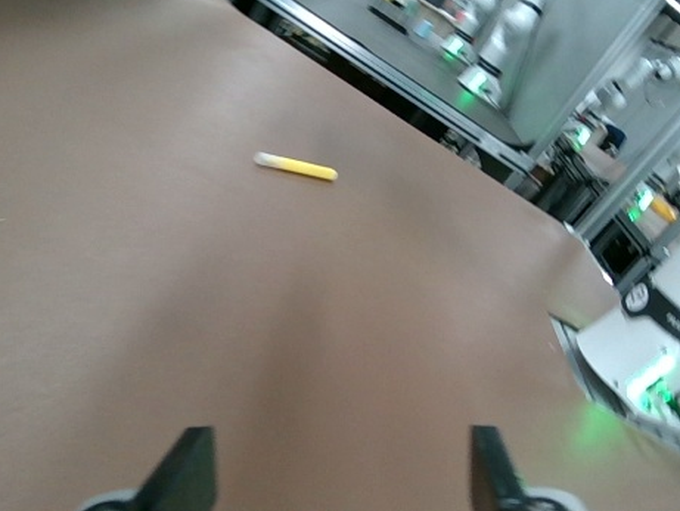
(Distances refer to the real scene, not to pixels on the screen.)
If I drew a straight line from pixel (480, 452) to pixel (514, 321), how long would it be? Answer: ~68.4 centimetres
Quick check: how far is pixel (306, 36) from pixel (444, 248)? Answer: ~126.2 centimetres
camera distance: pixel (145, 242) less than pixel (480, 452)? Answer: No
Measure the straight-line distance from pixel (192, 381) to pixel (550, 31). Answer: ~256.3 centimetres
